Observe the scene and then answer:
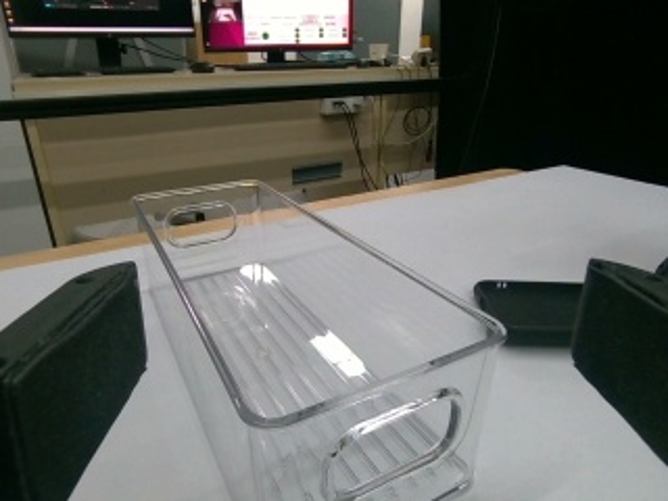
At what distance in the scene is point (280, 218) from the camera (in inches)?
12.50

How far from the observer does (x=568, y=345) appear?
290 millimetres

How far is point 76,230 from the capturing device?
1354 millimetres

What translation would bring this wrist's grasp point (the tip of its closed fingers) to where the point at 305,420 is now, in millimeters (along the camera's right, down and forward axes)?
(-12, 39, 6)

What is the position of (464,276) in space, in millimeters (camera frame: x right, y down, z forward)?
(105, 21, 373)

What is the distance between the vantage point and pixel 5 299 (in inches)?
13.05

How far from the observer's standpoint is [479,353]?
0.15 metres

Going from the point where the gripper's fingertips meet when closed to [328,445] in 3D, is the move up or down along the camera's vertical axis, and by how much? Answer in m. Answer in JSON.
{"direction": "down", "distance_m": 0.049}

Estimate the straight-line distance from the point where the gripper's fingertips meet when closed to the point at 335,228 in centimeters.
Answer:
14.5

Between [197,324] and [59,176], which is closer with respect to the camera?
[197,324]

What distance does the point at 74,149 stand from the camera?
4.217 feet

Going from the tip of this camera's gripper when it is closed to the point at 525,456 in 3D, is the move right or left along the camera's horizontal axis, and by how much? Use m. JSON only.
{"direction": "right", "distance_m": 0.081}

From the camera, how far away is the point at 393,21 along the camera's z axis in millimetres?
3644

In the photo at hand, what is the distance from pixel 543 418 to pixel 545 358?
0.180 ft

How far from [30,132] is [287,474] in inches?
55.90

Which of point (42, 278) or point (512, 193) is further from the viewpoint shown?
point (512, 193)

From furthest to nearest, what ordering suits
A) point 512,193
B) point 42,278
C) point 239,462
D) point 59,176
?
point 59,176, point 512,193, point 42,278, point 239,462

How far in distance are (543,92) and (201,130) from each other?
3.765ft

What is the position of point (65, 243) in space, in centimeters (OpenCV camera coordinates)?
(-84.3, -2.3, 136.7)

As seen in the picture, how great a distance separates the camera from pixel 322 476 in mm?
133

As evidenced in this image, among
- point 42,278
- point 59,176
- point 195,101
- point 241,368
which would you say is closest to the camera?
point 241,368

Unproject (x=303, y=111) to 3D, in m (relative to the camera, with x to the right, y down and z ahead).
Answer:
(-0.111, -0.499, 1.617)

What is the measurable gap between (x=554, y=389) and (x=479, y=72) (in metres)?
1.48

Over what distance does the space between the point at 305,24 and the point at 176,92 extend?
3.141ft

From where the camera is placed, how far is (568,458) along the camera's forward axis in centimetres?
20.7

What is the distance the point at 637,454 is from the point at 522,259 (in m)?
0.21

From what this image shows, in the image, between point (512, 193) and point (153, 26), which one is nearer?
point (512, 193)
